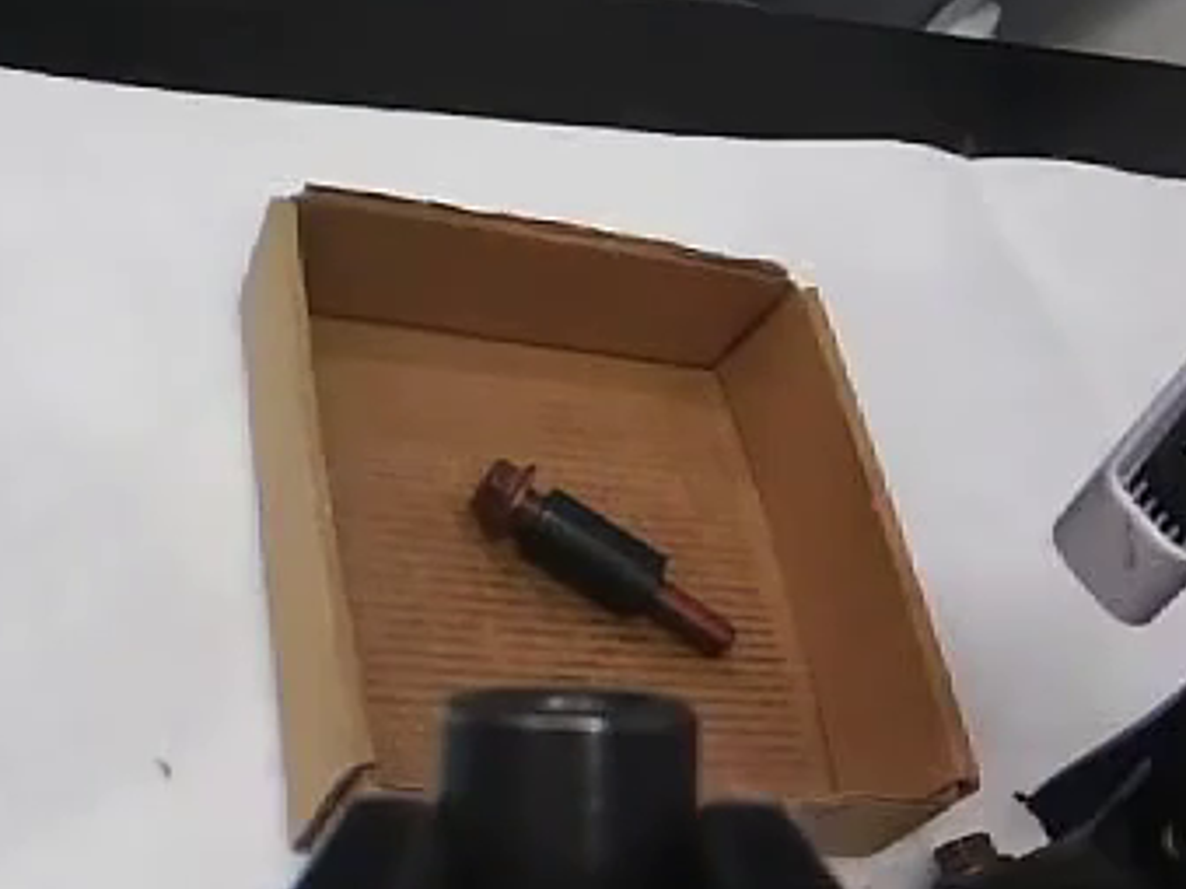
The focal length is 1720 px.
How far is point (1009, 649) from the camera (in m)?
0.489
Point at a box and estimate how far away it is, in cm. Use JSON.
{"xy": [295, 544], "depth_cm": 37.5}
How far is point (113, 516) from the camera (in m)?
0.393
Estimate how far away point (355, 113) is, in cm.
50.6
